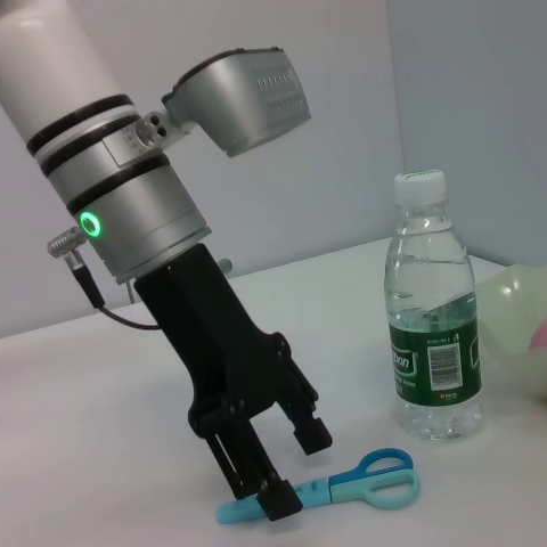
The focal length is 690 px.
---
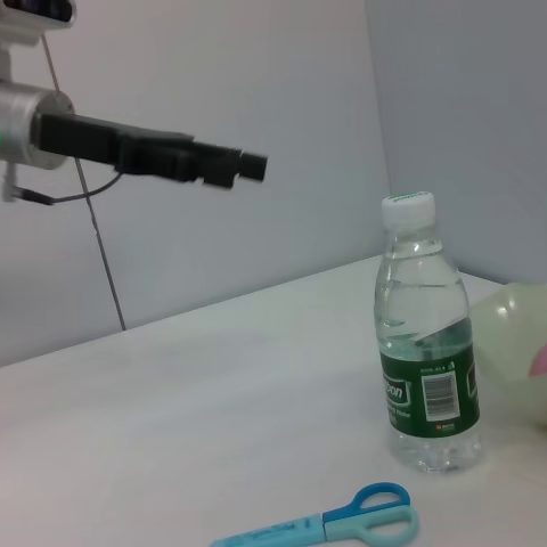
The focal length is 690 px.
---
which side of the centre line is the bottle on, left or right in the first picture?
Right
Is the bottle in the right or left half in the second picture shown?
Right
